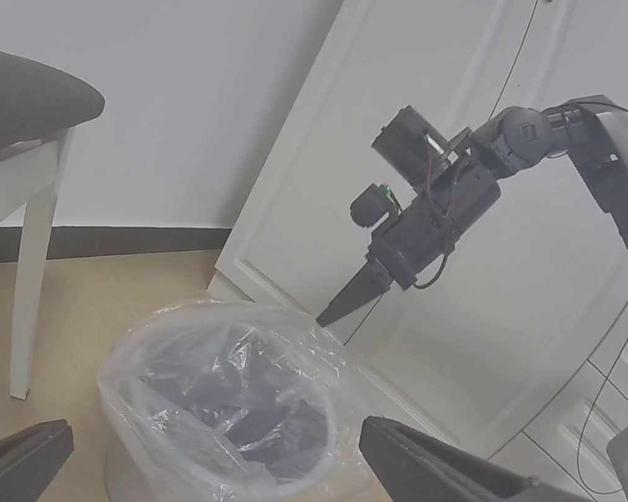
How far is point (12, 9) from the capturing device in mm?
283

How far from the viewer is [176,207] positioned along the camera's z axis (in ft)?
2.87

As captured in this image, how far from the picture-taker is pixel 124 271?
0.72 metres

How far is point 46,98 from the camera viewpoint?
0.361 feet

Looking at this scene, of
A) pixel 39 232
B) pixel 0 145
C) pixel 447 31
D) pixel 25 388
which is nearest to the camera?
pixel 0 145

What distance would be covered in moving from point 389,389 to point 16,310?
0.69m

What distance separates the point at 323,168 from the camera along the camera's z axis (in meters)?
0.71

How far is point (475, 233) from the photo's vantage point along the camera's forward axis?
0.60 meters

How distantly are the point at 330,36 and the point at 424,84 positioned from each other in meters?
0.24

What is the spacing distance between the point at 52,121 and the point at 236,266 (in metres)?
0.71

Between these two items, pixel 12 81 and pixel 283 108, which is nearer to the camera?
pixel 12 81

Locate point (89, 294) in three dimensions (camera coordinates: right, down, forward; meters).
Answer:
(-0.484, 0.095, 0.580)

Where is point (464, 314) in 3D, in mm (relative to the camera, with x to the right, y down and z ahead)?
(293, 117, 614)

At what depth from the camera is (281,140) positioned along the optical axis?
74.7cm

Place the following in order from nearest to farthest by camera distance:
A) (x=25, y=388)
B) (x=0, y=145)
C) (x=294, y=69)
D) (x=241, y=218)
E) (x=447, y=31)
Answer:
(x=0, y=145)
(x=25, y=388)
(x=447, y=31)
(x=241, y=218)
(x=294, y=69)

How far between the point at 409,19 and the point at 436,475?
78.9 cm

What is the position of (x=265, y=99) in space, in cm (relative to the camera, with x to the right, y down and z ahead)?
(-13.2, -47.5, 94.9)

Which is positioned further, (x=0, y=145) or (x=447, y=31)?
(x=447, y=31)

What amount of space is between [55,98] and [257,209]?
0.66 m

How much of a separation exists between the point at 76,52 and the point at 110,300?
0.53 meters

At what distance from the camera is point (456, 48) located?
23.09 inches

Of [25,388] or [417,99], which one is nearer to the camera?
[25,388]

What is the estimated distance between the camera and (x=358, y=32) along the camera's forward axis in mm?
656
